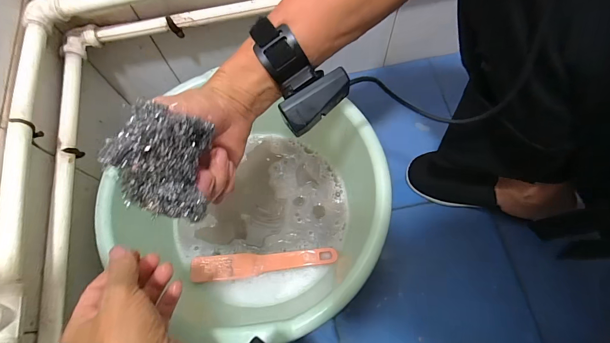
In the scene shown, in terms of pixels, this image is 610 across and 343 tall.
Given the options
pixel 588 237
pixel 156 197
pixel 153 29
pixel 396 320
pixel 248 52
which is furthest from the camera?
pixel 396 320

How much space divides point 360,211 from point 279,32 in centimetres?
35.1

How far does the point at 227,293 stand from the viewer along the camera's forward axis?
1.607 feet

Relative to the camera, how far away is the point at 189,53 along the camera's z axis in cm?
54.0

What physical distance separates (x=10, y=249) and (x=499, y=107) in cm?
48.5

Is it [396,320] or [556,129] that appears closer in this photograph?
[556,129]

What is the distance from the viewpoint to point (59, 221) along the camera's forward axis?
36.2cm

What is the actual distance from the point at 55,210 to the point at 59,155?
0.068 m

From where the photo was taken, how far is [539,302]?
0.480m

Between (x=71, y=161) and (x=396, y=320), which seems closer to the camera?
(x=71, y=161)

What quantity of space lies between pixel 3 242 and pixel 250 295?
11.86 inches

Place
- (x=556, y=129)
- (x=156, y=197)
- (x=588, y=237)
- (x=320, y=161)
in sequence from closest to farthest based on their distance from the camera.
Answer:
(x=156, y=197)
(x=556, y=129)
(x=588, y=237)
(x=320, y=161)

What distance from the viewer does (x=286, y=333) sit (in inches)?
13.98

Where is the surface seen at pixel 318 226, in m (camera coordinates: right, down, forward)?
(0.023, 0.092, 0.536)

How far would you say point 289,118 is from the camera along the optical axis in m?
0.290

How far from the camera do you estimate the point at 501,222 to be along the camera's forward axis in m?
0.533

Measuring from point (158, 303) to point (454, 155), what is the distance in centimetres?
40.2

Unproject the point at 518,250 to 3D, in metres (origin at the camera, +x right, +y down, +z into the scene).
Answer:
(0.341, 0.126, 0.515)

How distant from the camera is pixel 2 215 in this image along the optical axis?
1.018 feet

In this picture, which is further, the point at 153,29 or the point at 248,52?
the point at 153,29

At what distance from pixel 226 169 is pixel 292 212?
28.9 centimetres

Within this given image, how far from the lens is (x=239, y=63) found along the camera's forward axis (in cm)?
28.3

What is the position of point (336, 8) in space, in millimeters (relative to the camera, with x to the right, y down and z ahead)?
(26, -135, 266)
